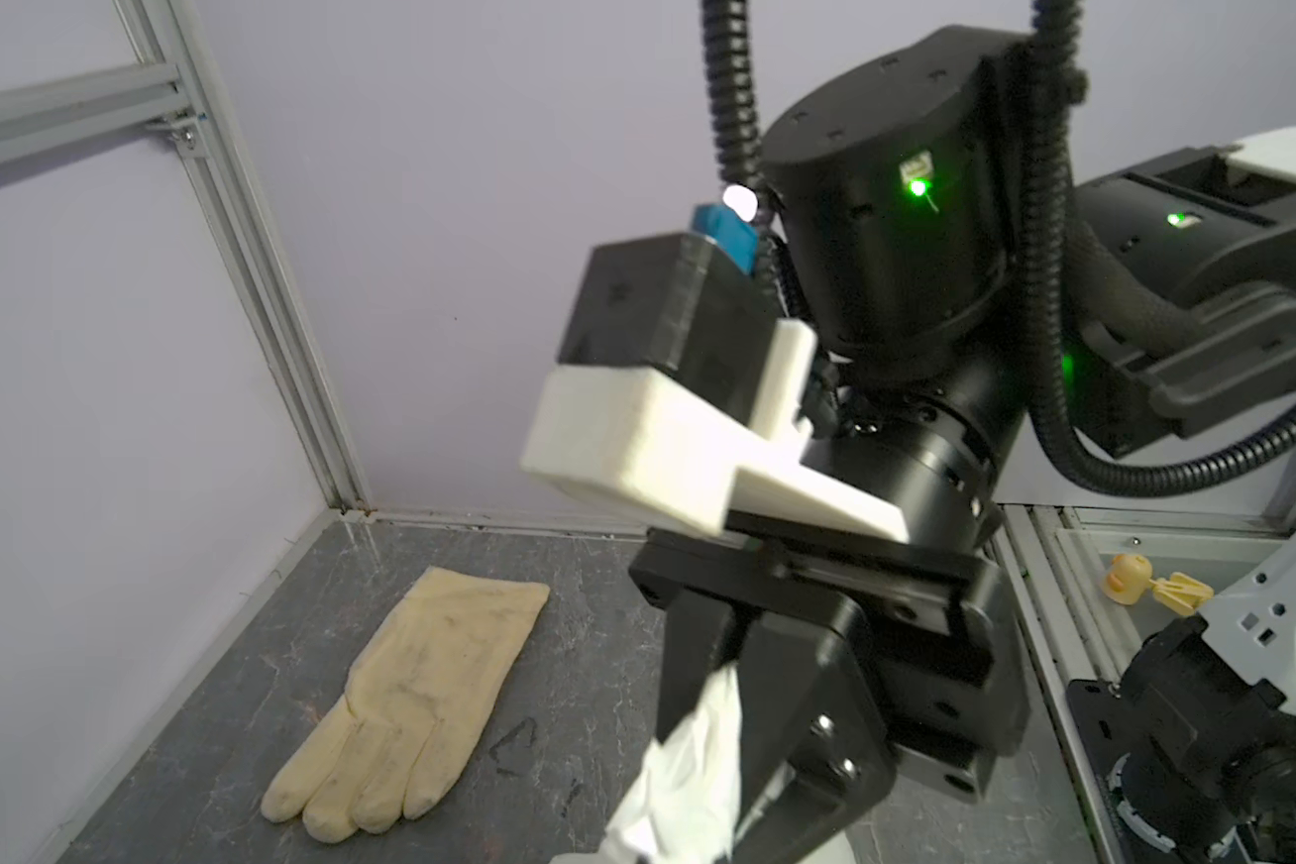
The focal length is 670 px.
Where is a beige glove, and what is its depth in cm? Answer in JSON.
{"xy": [414, 702], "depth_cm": 54.3}
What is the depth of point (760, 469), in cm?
12.7
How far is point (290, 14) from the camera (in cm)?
53.6
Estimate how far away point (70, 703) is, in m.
0.505
